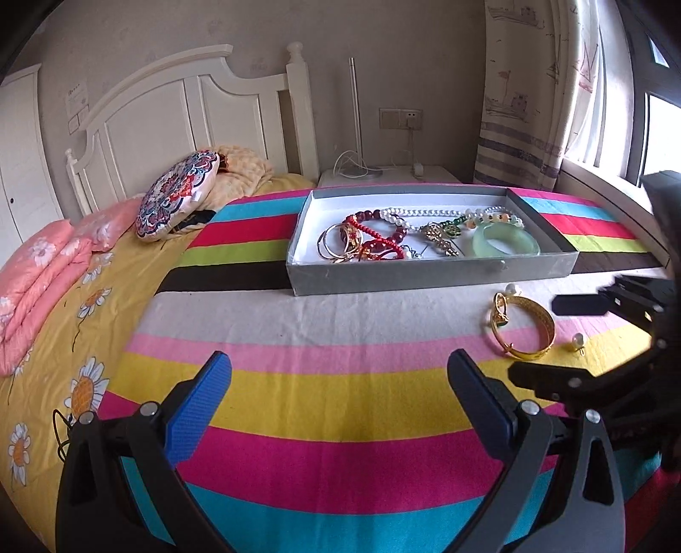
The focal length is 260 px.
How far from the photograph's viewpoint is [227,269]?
0.875 ft

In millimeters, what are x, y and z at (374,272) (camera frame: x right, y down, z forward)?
(27, -7, 204)

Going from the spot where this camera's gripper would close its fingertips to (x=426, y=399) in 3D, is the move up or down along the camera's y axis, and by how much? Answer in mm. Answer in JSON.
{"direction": "down", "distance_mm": 38}

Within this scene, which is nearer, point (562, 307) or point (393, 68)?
point (562, 307)

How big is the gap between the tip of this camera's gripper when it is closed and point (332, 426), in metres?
0.05

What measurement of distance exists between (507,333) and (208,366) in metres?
0.20

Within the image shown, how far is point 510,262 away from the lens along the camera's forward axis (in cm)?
19.3

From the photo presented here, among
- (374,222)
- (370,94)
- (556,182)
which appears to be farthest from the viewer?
(370,94)

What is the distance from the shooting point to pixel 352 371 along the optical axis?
0.538ft

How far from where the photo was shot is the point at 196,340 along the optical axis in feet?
0.63

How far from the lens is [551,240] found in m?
0.23

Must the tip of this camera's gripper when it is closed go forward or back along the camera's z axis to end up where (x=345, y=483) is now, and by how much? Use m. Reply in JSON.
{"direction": "back", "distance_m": 0.023}

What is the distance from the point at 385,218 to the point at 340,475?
24.7 cm

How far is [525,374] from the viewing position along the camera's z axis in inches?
4.52

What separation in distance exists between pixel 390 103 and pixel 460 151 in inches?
14.38

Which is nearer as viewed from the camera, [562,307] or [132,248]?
[562,307]

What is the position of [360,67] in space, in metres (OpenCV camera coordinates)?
(0.080, -0.813, 0.757)

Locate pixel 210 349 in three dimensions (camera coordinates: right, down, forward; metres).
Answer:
(-0.102, 0.054, 0.185)

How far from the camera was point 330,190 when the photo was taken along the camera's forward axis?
1.091 feet

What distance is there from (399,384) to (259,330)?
11.3 cm

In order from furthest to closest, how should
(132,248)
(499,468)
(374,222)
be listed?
(132,248)
(374,222)
(499,468)

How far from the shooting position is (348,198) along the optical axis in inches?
13.22

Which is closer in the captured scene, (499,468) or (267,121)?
(499,468)

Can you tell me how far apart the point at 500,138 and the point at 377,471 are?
35.57 inches

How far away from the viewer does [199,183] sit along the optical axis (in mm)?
642

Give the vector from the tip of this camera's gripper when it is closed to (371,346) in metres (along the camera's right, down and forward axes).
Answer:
(0.023, 0.011, 0.047)

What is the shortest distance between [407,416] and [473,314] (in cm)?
10.0
